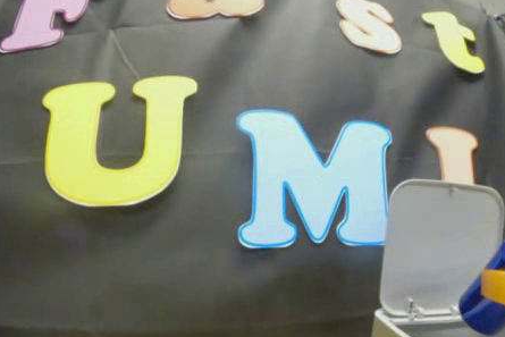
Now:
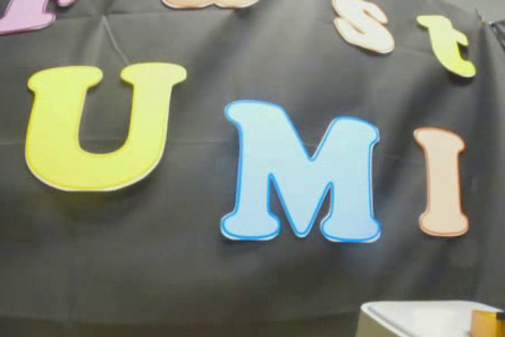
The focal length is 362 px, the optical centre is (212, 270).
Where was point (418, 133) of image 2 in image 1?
[430, 132]
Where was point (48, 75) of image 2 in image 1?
[61, 93]
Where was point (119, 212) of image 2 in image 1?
[140, 225]
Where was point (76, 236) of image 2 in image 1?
[99, 249]
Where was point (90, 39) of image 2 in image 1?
[99, 54]
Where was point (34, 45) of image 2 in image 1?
[45, 63]
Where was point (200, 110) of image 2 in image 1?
[213, 121]
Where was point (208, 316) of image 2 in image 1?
[229, 322]
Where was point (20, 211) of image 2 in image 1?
[43, 227]
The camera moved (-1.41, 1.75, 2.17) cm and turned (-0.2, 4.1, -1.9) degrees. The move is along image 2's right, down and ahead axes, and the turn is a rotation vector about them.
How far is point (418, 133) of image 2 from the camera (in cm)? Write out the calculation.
Match in image 1: (430, 132)
Lens distortion: too large to triangulate
Estimated depth: about 77.0 cm
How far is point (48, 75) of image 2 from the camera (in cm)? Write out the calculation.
Match in image 1: (61, 93)
Lens distortion: too large to triangulate
Estimated depth: about 67.5 cm
